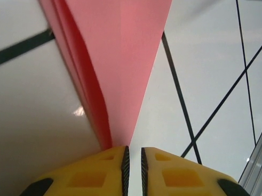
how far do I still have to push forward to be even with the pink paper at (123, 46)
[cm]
2.1 cm

